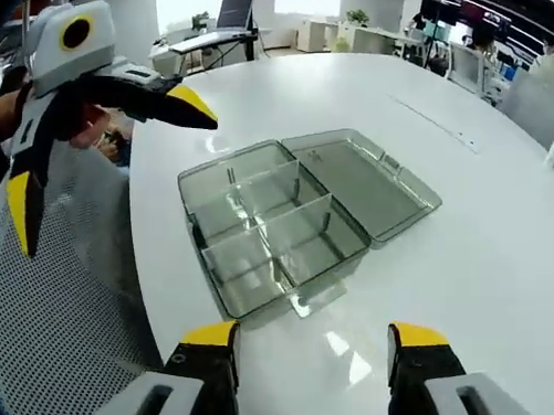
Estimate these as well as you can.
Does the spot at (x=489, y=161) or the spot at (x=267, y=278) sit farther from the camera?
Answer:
the spot at (x=489, y=161)
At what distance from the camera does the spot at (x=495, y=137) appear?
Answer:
roughly 39.7 centimeters
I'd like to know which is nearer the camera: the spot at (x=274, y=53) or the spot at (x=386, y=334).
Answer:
the spot at (x=386, y=334)
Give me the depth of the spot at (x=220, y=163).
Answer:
roughly 24.2 centimeters
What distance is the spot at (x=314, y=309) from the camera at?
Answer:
roughly 17.5 centimeters
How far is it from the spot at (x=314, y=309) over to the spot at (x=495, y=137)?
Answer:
roughly 65.6 centimeters
